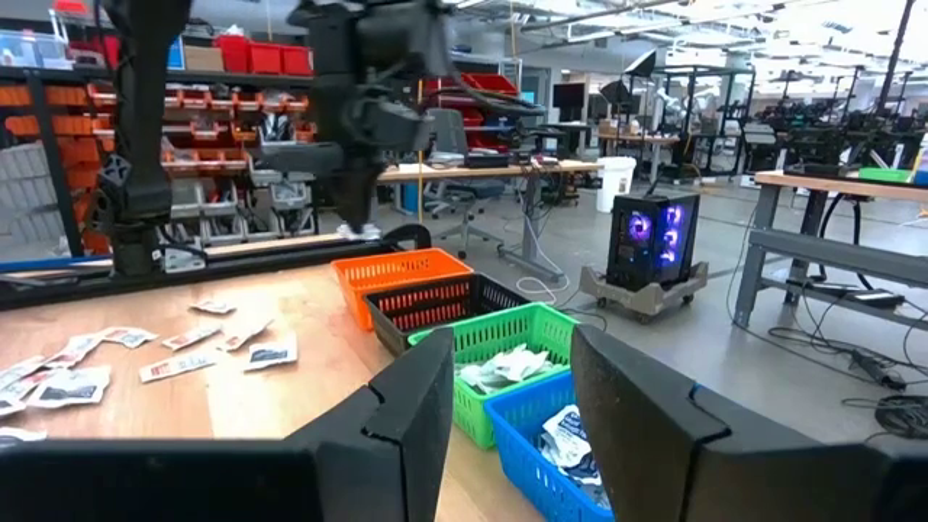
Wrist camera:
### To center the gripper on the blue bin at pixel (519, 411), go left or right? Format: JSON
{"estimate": "right"}

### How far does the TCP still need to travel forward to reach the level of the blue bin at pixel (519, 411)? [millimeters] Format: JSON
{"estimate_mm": 176}

